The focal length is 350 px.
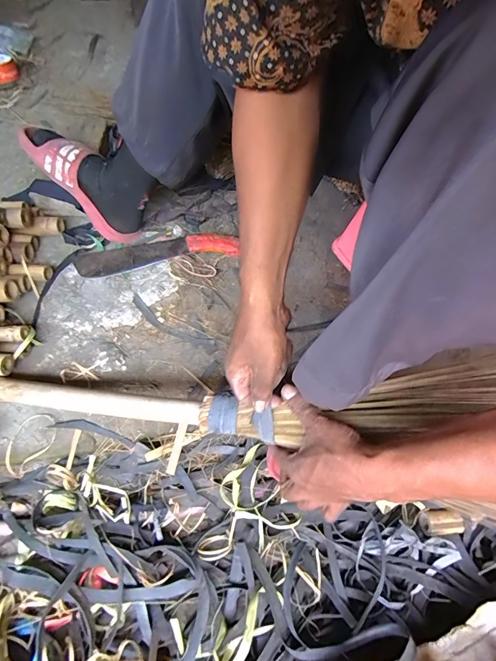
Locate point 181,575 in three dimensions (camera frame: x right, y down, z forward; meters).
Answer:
(-0.094, 0.347, 0.492)

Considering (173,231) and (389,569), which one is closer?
(389,569)

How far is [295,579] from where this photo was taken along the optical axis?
484 mm

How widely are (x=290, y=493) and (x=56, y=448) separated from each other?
370mm

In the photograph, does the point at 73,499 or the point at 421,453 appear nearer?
the point at 421,453

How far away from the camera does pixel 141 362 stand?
22.60 inches

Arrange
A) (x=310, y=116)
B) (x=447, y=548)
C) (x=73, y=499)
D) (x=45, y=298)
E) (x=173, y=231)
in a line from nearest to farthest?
(x=310, y=116)
(x=447, y=548)
(x=73, y=499)
(x=45, y=298)
(x=173, y=231)

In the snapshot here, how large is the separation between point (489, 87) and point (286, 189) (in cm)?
23.1

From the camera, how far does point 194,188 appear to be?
30.78 inches

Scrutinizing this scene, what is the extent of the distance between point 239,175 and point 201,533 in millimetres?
491

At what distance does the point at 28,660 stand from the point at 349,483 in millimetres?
445

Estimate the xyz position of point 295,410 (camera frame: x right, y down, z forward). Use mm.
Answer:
(55, 93, 403)

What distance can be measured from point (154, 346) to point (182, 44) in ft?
1.426

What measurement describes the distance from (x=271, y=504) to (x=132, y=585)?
0.217 metres

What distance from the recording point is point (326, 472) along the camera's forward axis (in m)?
0.350

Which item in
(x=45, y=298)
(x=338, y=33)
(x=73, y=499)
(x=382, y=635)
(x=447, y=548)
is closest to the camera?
(x=338, y=33)

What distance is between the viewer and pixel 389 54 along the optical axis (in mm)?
389

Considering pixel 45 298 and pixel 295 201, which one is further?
pixel 45 298

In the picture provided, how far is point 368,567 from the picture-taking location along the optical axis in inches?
19.30

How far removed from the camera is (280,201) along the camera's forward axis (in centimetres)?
35.6

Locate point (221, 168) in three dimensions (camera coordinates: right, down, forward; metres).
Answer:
(-0.059, -0.358, 0.769)

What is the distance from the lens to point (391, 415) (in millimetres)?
389

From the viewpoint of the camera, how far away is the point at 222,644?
44.7cm
